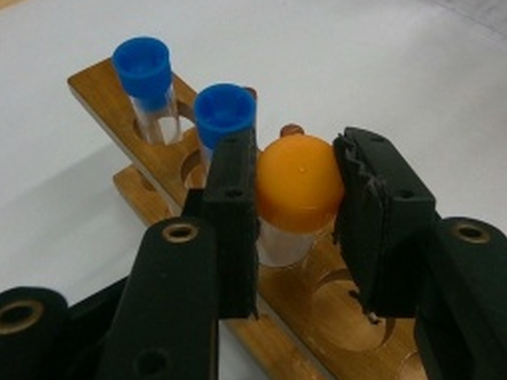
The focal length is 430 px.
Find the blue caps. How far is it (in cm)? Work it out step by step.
Location: (223, 112)
Opposite edges: (195, 118), (255, 118)
Span in the image = 255 − 195 = 60 px
Real span ≈ 1.4 cm
Distance from the camera = focal length × real span ÷ span in the image = 430 × 1.4 ÷ 60 = 10.0 cm
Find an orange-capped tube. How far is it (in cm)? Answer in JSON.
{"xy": [297, 190], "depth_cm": 8.6}
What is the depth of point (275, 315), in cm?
11.8
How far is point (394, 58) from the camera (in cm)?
30.7
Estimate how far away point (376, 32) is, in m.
0.325
